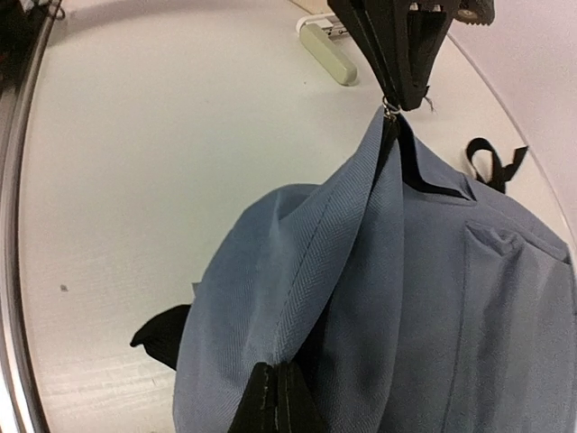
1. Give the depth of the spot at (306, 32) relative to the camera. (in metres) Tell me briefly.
Along the camera's viewing axis, the spot at (306, 32) is 0.360m out.
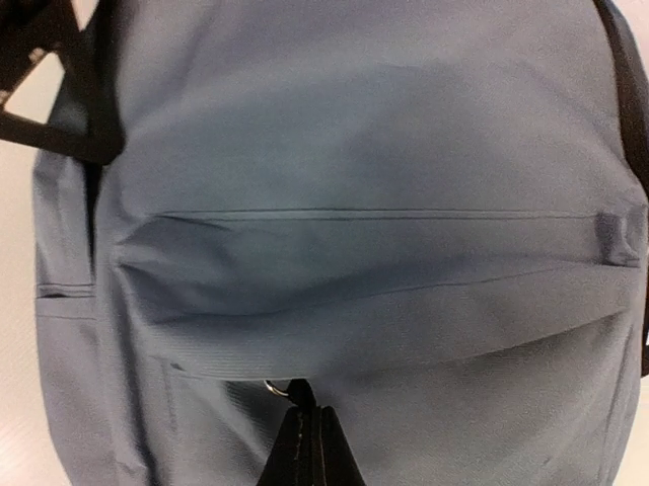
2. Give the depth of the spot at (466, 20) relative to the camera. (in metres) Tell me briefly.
Along the camera's viewing axis, the spot at (466, 20) is 0.150m out.
